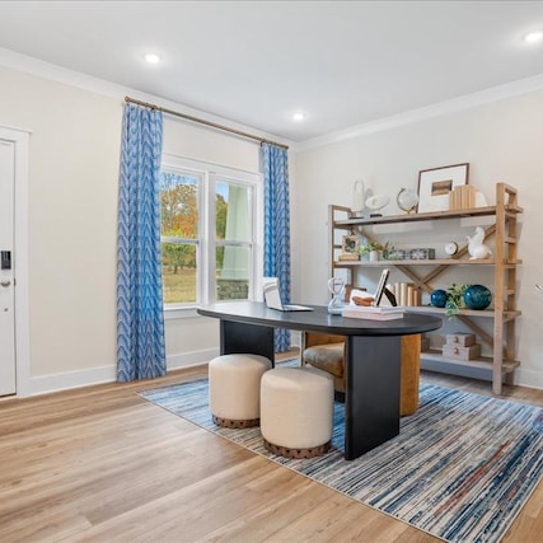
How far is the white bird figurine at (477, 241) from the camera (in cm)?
366.4
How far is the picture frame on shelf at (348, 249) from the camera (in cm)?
464.5
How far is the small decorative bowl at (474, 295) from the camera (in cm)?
364.3
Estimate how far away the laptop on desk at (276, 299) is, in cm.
286.1
